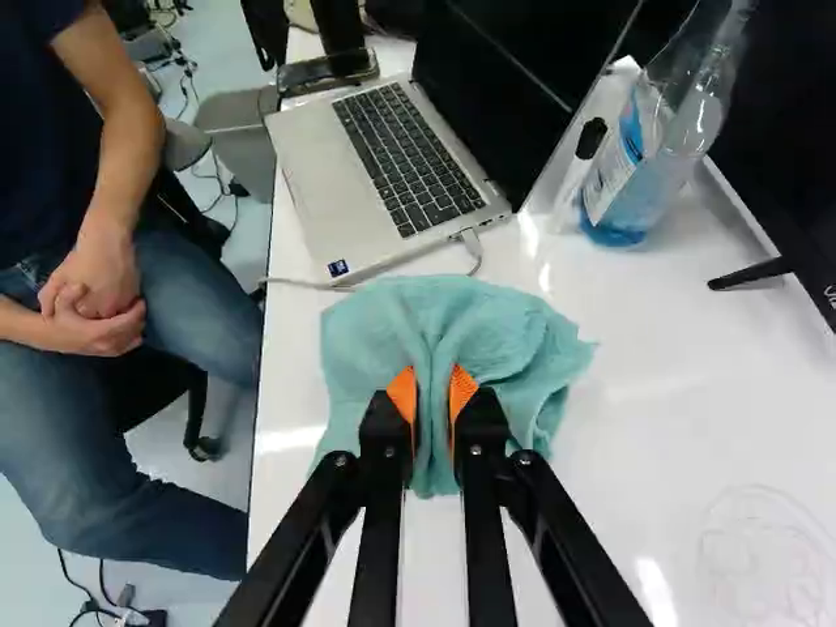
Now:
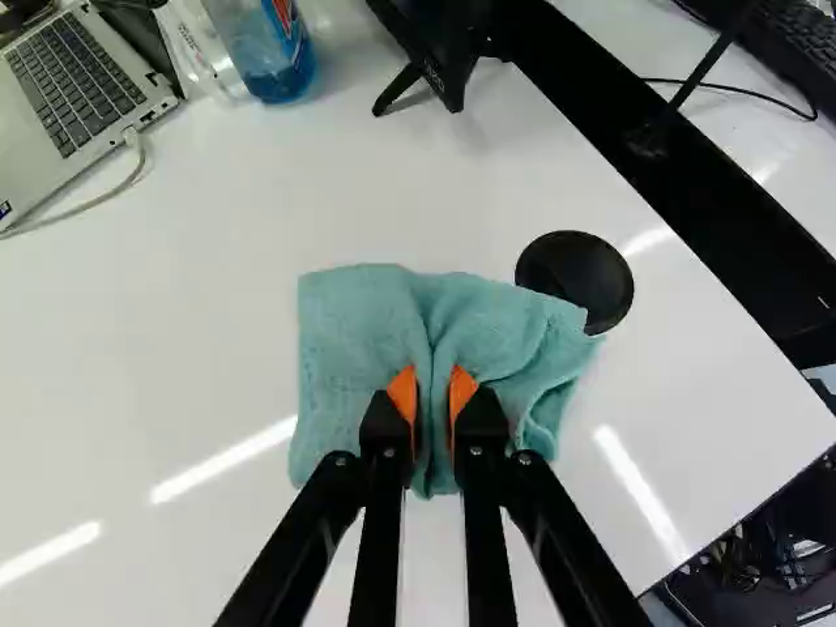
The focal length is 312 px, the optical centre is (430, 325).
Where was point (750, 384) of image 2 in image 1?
out of view
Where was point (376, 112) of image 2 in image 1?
[714, 286]
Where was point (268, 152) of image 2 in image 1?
[599, 293]
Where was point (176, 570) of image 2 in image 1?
out of view
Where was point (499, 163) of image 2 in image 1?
out of view
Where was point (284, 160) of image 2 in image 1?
[616, 306]
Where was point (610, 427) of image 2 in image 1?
out of view
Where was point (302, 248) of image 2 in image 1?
[642, 412]
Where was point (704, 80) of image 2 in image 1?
out of view
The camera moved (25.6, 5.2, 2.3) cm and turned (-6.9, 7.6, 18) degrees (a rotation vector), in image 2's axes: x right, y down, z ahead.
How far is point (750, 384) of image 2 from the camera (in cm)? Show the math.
Same point in image 1: out of view, so can't triangulate
Depth by eye: about 20.9 cm
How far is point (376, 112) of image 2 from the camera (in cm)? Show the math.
Same point in image 1: (714, 286)
Lens distortion: small
With the camera's turn undone = (714, 286) rotated by (6.9, -7.6, -18) degrees = (626, 178)
Parallax in x = 626 - 376 = 250 px
Pixels from centre = 626 - 430 = 196 px
Depth = (focal length * move right - pixels from centre * move ahead) / parallax = (312 * 25.6 - 196 * 2.3) / 250 = (7987.2 - 450.8) / 250 = 7536.4 / 250 = 30.1 cm
